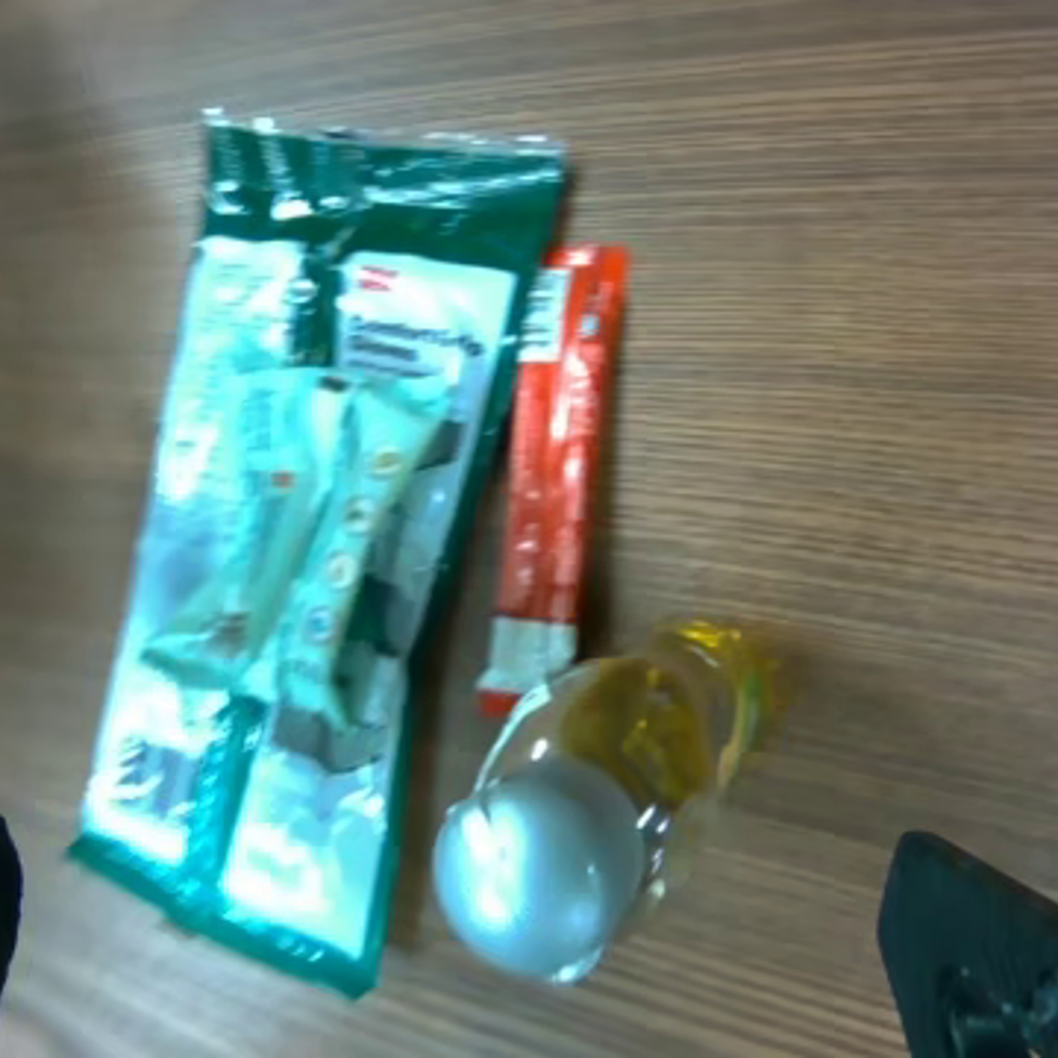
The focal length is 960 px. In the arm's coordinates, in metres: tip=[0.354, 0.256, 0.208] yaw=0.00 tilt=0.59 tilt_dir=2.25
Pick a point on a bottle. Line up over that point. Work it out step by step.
Bottle: pixel (571, 833)
Spot straight below the gripper: (638, 721)
Gap right in the image ≈ -0.003 m
Gap up in the image ≈ -0.013 m
Image right, in the arm's axes = (cos(yaw), sin(yaw)) = (cos(0.00), sin(0.00)) = (1.000, 0.000)
Image up, in the arm's axes = (-sin(yaw), cos(yaw)) = (0.000, 1.000)
Move = gap right × image right + gap up × image up = -0.003 × (1.000, 0.000) + (-0.013) × (0.000, 1.000) = (-0.003, -0.013) m
New position = tip + move = (0.354, 0.256) + (-0.003, -0.013) = (0.351, 0.243) m
Distance to move = √((-0.003)² + (-0.013)²) = 0.013 m
Lined up before the move (within 0.02 m)? 0.013 < 0.02, so yes
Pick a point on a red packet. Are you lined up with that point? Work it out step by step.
Red packet: pixel (571, 321)
Spot straight below the gripper: (638, 721)
Gap right in the image ≈ -0.045 m
Gap up in the image ≈ 0.104 m
Image right, in the arm's axes = (cos(yaw), sin(yaw)) = (cos(0.00), sin(0.00)) = (1.000, 0.000)
Image up, in the arm's axes = (-sin(yaw), cos(yaw)) = (0.000, 1.000)
Move = gap right × image right + gap up × image up = -0.045 × (1.000, 0.000) + 0.104 × (0.000, 1.000) = (-0.045, 0.104) m
New position = tip + move = (0.354, 0.256) + (-0.045, 0.104) = (0.309, 0.360) m
Distance to move = √((-0.045)² + 0.104²) = 0.113 m
Lined up (within 0.02 m)? 0.113 ≥ 0.02, so no
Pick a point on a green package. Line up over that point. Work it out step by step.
Green package: pixel (377, 236)
Spot straight below the gripper: (638, 721)
Gap right in the image ≈ -0.113 m
Gap up in the image ≈ 0.139 m
Image right, in the arm's axes = (cos(yaw), sin(yaw)) = (cos(0.00), sin(0.00)) = (1.000, 0.000)
Image up, in the arm's axes = (-sin(yaw), cos(yaw)) = (0.000, 1.000)
Move = gap right × image right + gap up × image up = -0.113 × (1.000, 0.000) + 0.139 × (0.000, 1.000) = (-0.113, 0.139) m
New position = tip + move = (0.354, 0.256) + (-0.113, 0.139) = (0.241, 0.395) m
Distance to move = √((-0.113)² + 0.139²) = 0.179 m
Lined up before the move (within 0.02 m)? 0.179 ≥ 0.02, so no
